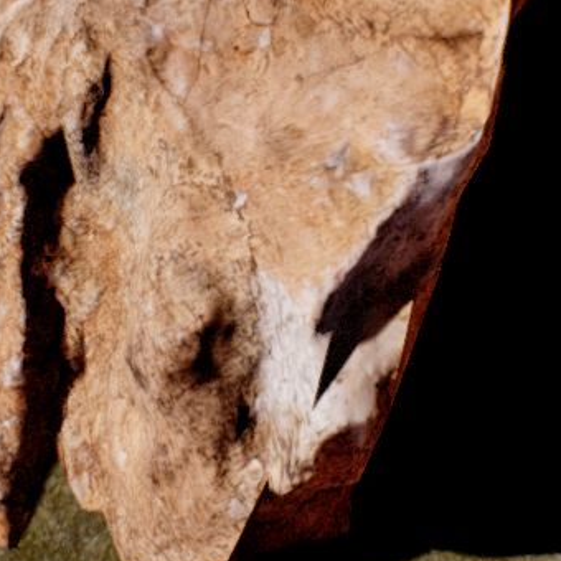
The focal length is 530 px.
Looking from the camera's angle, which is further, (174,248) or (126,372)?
(126,372)

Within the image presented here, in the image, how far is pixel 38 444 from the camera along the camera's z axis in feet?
55.9

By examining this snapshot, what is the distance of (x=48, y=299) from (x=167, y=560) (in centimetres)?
849

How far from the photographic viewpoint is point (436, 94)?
12951mm

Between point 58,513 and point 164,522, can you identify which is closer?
point 164,522

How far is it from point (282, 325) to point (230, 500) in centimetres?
459

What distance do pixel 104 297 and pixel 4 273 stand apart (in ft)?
12.3

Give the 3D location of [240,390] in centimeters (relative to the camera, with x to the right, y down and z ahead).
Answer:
(-101, 258, 1291)

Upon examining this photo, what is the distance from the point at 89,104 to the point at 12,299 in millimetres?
6751

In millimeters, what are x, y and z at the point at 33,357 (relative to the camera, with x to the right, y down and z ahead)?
(-7924, 2397, 16802)

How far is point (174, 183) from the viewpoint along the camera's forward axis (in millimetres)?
13770

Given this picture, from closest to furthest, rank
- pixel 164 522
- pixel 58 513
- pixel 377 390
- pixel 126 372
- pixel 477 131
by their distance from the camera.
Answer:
pixel 377 390, pixel 477 131, pixel 164 522, pixel 126 372, pixel 58 513

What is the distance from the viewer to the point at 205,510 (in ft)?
44.4

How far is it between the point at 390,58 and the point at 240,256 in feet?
22.2

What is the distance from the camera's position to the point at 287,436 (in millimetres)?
11897

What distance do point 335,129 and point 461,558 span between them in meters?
11.5

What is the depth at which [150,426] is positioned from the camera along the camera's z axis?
46.9 ft

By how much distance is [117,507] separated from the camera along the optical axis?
15.9 meters

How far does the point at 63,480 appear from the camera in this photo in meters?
17.0

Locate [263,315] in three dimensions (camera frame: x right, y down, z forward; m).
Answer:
(-0.44, 0.79, 12.55)

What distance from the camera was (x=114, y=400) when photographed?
16032 millimetres

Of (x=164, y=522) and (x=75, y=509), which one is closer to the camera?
(x=164, y=522)

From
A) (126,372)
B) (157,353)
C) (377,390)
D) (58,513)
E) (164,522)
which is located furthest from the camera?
(58,513)
